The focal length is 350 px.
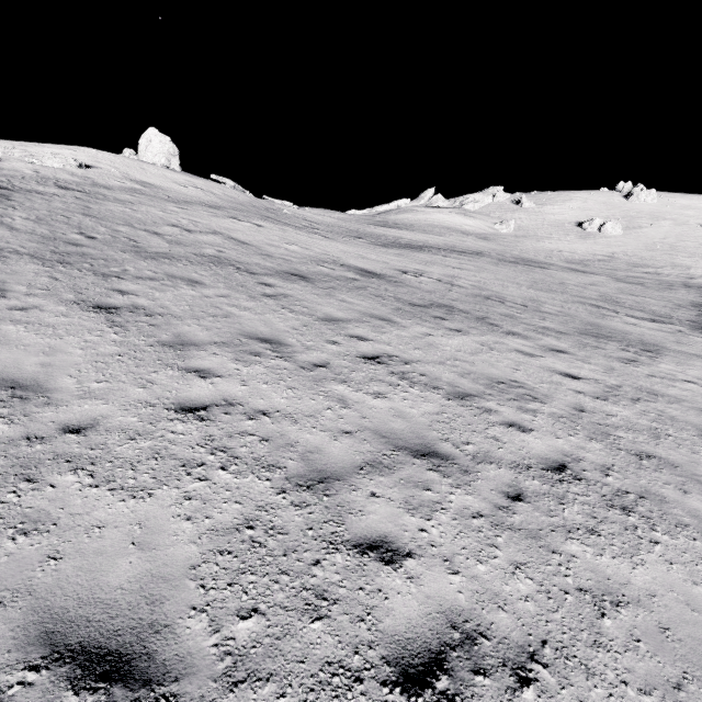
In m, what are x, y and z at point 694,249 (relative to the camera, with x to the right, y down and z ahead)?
(63.31, -18.68, 64.62)

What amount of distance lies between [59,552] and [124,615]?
90cm

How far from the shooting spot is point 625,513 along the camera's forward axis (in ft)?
16.6

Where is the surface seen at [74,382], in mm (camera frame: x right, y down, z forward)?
(-4099, 463, 5195)

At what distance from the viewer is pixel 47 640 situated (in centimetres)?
255

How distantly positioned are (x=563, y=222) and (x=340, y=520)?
91687 mm

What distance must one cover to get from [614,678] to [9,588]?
5.10m

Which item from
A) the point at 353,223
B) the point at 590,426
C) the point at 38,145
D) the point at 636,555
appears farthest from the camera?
the point at 353,223

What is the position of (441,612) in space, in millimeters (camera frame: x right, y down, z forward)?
(845, 2444, 3279)

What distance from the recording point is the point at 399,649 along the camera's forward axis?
293 centimetres

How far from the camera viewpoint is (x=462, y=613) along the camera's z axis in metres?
3.31

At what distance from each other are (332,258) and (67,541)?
15.5 metres

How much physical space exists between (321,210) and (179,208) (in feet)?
137

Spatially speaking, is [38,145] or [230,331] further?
[38,145]

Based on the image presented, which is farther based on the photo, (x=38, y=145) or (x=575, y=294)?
(x=38, y=145)

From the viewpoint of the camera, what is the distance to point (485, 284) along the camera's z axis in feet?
61.7

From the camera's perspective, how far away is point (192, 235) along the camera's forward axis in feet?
50.2

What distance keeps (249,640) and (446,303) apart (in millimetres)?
12686

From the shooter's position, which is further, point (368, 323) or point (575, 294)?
point (575, 294)

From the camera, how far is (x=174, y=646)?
2.66 meters

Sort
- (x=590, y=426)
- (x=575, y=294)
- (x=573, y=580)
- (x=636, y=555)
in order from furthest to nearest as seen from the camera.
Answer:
(x=575, y=294) > (x=590, y=426) > (x=636, y=555) > (x=573, y=580)

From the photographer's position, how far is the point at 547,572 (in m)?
3.91

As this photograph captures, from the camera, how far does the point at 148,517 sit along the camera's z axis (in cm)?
356
